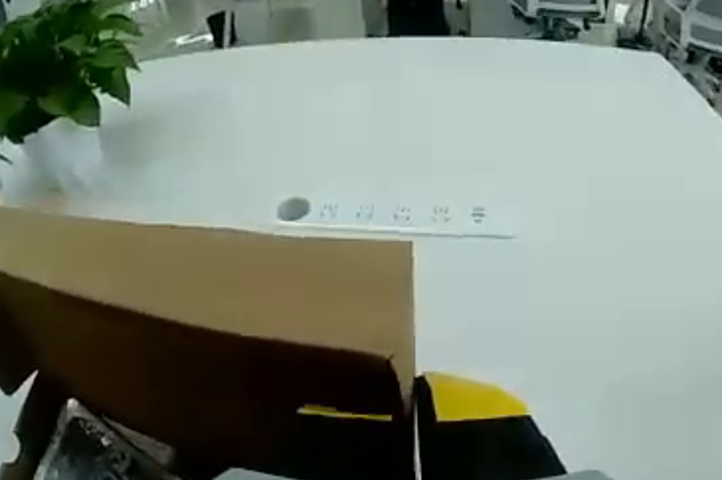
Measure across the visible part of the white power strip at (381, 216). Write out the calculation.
Actual size ≈ 26.3 cm
Opposite edges: (277, 212), (509, 221)
Size in pixels = √((509 − 277)² + (221 − 212)²) = 232 px
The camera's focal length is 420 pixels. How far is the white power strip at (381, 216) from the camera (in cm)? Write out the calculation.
Depth = focal length × actual size / size in pixels = 420 × 26.3 / 232 = 47.6 cm
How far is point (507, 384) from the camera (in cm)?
29.9
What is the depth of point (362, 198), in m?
0.484
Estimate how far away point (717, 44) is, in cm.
196.9
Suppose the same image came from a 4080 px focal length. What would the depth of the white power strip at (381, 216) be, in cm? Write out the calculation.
Depth = focal length × actual size / size in pixels = 4080 × 26.3 / 232 = 462.5 cm
